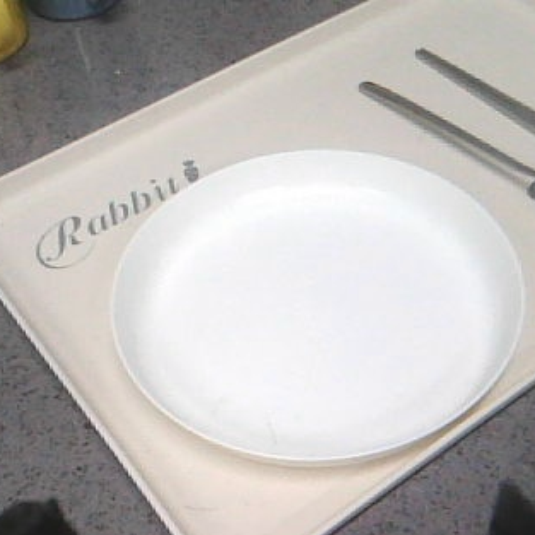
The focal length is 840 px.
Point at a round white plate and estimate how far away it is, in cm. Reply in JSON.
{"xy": [320, 303], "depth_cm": 39.1}
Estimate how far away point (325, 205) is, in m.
0.429
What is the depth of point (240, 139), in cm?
47.0
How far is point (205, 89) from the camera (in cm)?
48.8
